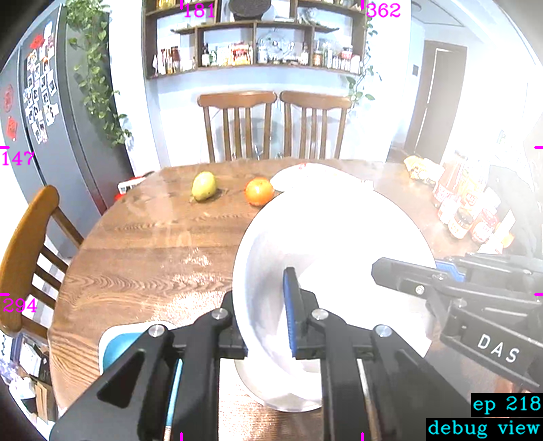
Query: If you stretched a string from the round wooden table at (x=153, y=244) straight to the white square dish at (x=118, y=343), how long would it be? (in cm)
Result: A string stretched from the round wooden table at (x=153, y=244) to the white square dish at (x=118, y=343) would measure 21.1 centimetres.
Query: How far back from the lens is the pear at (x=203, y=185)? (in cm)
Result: Looking through the camera, the pear at (x=203, y=185) is about 43.8 centimetres away.
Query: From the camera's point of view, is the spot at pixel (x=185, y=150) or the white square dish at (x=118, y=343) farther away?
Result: Of the white square dish at (x=118, y=343) and the spot at pixel (x=185, y=150), the one sitting further away is the spot at pixel (x=185, y=150).
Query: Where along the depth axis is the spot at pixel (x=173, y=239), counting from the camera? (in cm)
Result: The picture puts the spot at pixel (x=173, y=239) at a depth of 37.6 centimetres.
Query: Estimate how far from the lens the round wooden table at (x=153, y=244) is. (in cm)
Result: The round wooden table at (x=153, y=244) sits 36.2 centimetres from the camera.
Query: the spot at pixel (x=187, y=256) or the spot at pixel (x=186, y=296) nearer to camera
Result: Of the two, the spot at pixel (x=187, y=256) and the spot at pixel (x=186, y=296), the one nearest the camera is the spot at pixel (x=186, y=296).
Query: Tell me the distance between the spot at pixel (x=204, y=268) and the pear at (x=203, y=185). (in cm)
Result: Taking depth into account, the spot at pixel (x=204, y=268) and the pear at (x=203, y=185) are 19.4 centimetres apart.
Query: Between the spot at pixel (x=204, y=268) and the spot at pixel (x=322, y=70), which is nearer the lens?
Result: Weighing the spot at pixel (x=322, y=70) against the spot at pixel (x=204, y=268) for camera distance, the nearer is the spot at pixel (x=204, y=268).
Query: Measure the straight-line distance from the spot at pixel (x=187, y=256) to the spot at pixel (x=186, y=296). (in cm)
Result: The distance of the spot at pixel (x=187, y=256) from the spot at pixel (x=186, y=296) is about 8.2 centimetres.
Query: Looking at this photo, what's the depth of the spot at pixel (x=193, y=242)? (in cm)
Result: In this image, the depth of the spot at pixel (x=193, y=242) is roughly 37.3 centimetres.
